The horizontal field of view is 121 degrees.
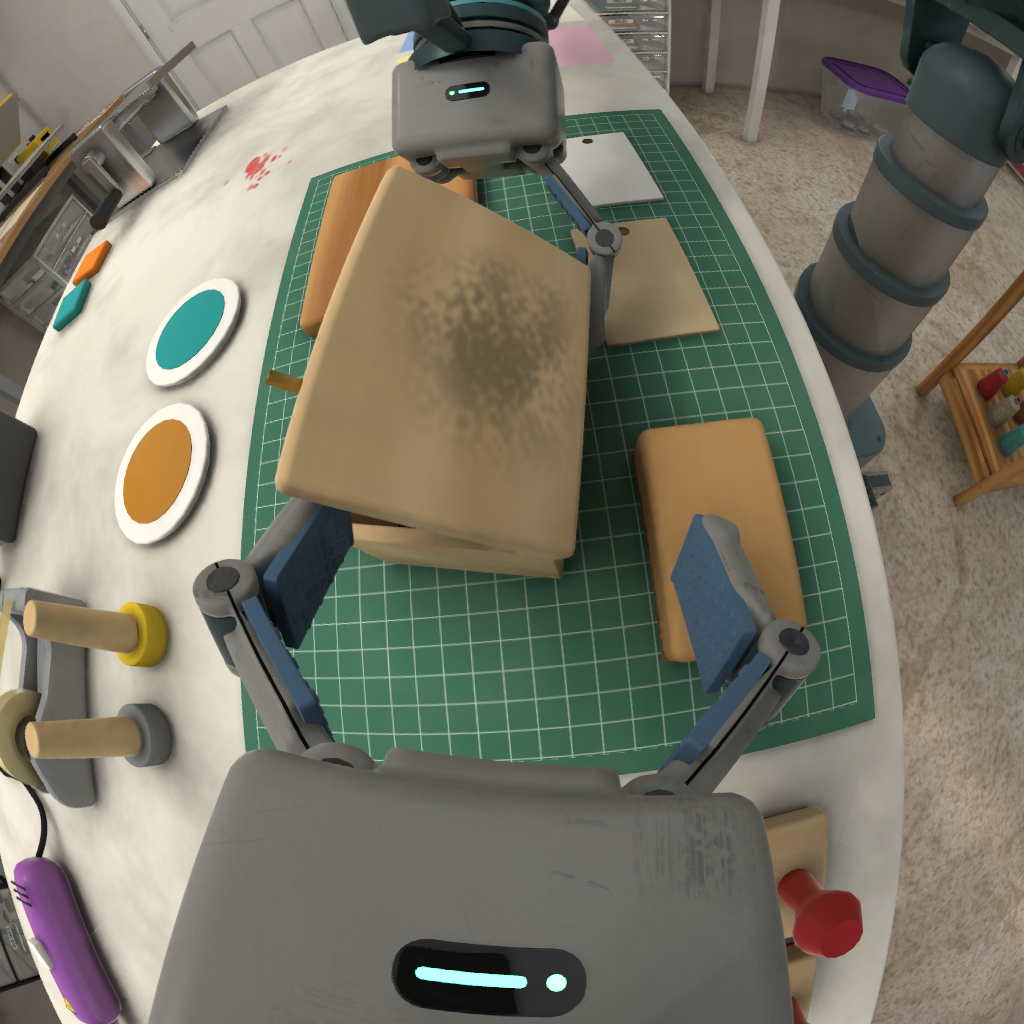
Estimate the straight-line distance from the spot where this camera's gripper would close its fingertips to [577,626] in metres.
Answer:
0.076

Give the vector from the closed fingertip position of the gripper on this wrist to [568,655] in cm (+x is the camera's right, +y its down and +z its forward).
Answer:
(2.1, 5.4, 5.5)

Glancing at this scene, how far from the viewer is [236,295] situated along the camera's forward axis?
0.937 feet

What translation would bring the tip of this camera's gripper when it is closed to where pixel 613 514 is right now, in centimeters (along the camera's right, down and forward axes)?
(4.2, -0.3, 6.8)

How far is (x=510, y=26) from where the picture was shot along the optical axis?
13.0 cm

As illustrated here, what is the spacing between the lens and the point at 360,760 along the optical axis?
0.063 metres

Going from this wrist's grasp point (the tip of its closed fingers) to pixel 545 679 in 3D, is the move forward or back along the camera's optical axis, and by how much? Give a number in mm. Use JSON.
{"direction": "forward", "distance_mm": 54}

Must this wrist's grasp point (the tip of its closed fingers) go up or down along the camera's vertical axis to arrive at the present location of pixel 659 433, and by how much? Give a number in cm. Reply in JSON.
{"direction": "up", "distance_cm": 3.4}

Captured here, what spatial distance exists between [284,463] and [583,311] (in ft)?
0.379

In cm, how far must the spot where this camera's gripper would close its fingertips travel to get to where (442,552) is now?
4.3

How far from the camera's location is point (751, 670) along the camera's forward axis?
8.5 centimetres

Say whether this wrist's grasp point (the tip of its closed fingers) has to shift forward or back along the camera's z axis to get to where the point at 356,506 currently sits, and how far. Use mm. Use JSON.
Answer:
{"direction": "back", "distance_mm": 26}

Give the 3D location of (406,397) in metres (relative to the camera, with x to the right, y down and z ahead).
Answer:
(-0.027, -0.029, 0.119)

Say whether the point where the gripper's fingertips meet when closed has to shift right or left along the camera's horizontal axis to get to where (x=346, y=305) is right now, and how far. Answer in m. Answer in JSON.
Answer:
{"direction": "left", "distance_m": 0.044}

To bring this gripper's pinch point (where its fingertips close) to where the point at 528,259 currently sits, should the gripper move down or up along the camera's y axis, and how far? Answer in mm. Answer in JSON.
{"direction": "up", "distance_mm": 91}

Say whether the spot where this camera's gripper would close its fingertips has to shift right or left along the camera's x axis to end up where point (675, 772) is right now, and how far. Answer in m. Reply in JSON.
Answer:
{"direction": "right", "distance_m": 0.027}

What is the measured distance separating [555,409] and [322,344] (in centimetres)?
7.1

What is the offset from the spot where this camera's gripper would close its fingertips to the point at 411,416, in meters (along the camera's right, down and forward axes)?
(-0.027, -0.028, -0.018)

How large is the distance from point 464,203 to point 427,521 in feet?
0.355

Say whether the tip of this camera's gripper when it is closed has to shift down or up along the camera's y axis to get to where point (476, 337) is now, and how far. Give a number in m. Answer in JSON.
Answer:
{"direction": "up", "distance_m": 0.054}
